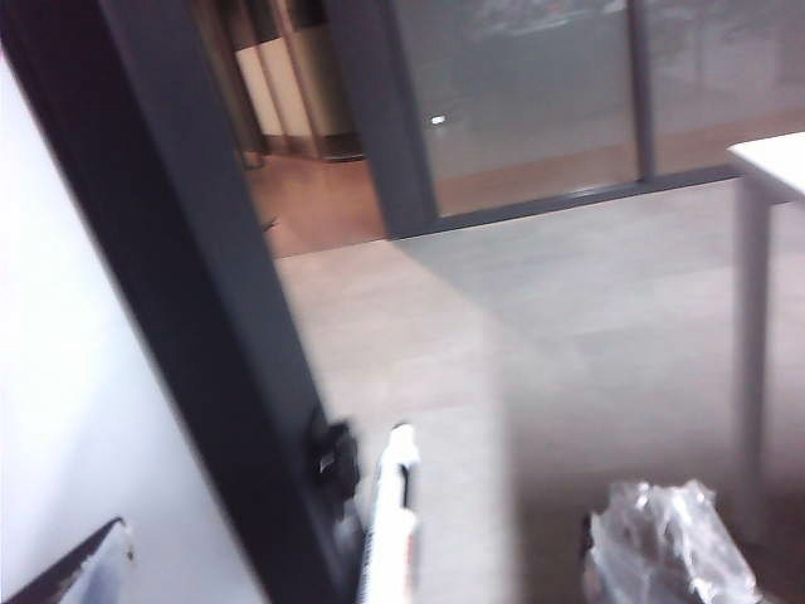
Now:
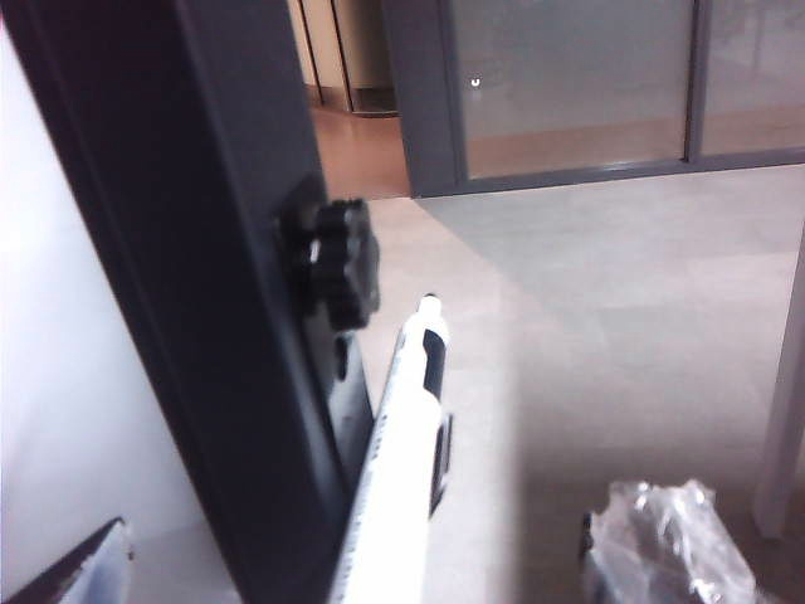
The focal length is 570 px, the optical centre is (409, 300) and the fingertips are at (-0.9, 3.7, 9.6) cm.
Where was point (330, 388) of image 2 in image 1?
[335, 528]
